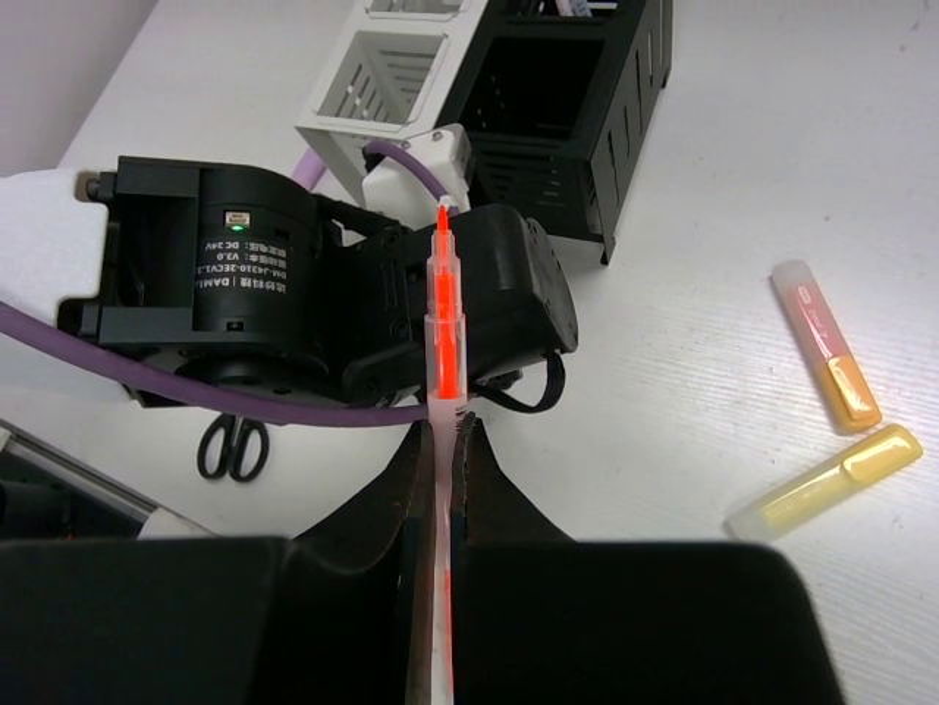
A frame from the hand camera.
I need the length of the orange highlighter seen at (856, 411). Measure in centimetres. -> 12.1
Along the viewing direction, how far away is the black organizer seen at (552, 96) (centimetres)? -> 41.0
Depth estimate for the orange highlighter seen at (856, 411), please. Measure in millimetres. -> 350
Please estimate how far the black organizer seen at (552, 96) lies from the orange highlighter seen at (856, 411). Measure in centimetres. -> 28.8
